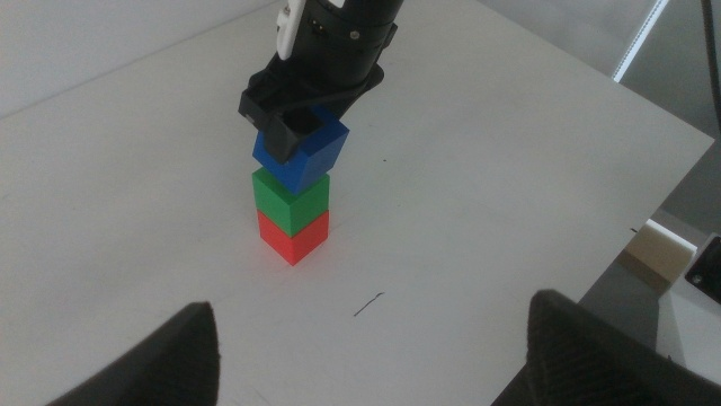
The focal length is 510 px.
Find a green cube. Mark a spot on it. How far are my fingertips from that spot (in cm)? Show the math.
Where the fingertips would meet: at (382, 328), depth: about 11.9 cm
Green cube: at (291, 210), depth: about 44.8 cm
Forward = object depth - fingertip depth = 44.8 - 11.9 = 32.9 cm
Right of the fingertips: about -7.0 cm
Down from the fingertips: about -2.4 cm
Straight-line distance = sqrt(forward^2 + right^2 + down^2) = sqrt(32.9^2 + (-7.0)^2 + (-2.4)^2) = 33.7 cm
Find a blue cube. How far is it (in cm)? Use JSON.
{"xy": [311, 161], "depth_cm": 39.5}
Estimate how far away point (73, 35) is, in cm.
59.9
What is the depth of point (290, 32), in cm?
30.4
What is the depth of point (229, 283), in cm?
51.2
